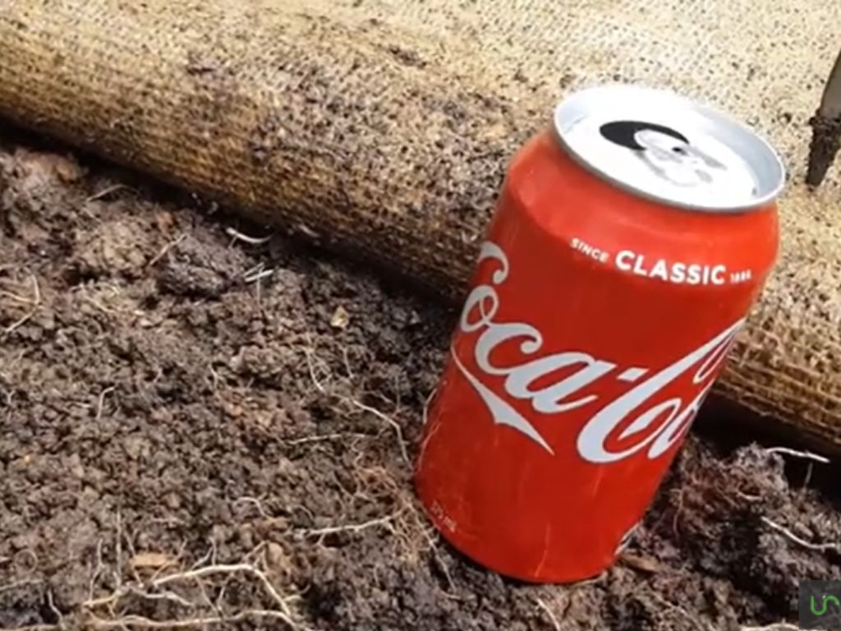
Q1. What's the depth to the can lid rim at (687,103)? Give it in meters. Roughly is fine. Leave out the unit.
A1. 0.47

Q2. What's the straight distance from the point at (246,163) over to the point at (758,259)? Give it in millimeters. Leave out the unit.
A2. 176

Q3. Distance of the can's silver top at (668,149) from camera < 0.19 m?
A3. No.

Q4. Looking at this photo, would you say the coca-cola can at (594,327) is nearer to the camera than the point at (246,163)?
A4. Yes.

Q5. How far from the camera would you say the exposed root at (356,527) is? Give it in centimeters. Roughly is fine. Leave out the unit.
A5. 50

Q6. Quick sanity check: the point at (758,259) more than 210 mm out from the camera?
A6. Yes.

